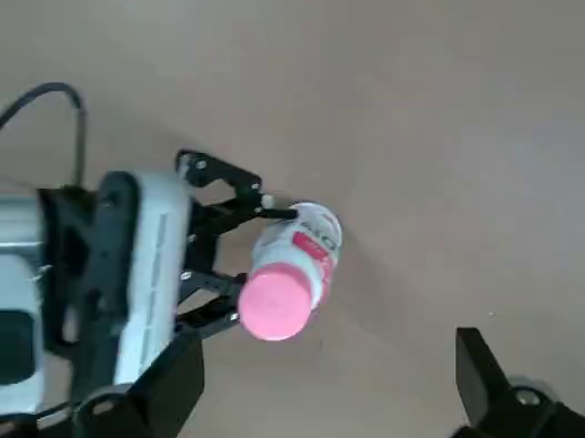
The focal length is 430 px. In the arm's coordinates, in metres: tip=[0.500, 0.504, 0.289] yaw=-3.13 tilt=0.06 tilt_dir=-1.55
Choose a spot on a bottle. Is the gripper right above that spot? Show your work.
Bottle: at (296, 252)
Where the gripper would land: (349, 221)
Offset right in the picture ≈ -0.029 m
Offset up in the picture ≈ 0.006 m (measured in the arm's xy plane; from this camera angle, the point appears below the landing spot)
Picture right, in the arm's axes = (cos(yaw), sin(yaw)) = (cos(-3.13), sin(-3.13)) = (-1.000, -0.012)
Picture up, in the arm's axes = (-sin(yaw), cos(yaw)) = (0.012, -1.000)
Move = offset right × picture right + offset up × picture up = -0.029 × (-1.000, -0.012) + 0.006 × (0.012, -1.000) = (0.029, -0.006) m
New position = tip + move = (0.500, 0.504) + (0.029, -0.006) = (0.529, 0.498) m
Distance to move = √(0.029² + (-0.006)²) = 0.030 m
Lined up (within 0.02 m)? 0.030 ≥ 0.02, so no
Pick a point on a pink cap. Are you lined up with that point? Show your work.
Pink cap: at (274, 296)
Where the gripper would land: (349, 221)
Offset right in the picture ≈ -0.035 m
Offset up in the picture ≈ -0.010 m
Picture right, in the arm's axes = (cos(yaw), sin(yaw)) = (cos(-3.13), sin(-3.13)) = (-1.000, -0.012)
Picture up, in the arm's axes = (-sin(yaw), cos(yaw)) = (0.012, -1.000)
Move = offset right × picture right + offset up × picture up = -0.035 × (-1.000, -0.012) + (-0.010) × (0.012, -1.000) = (0.035, 0.010) m
New position = tip + move = (0.500, 0.504) + (0.035, 0.010) = (0.535, 0.514) m
Distance to move = √(0.035² + 0.010²) = 0.036 m
Lined up (within 0.02 m)? 0.036 ≥ 0.02, so no
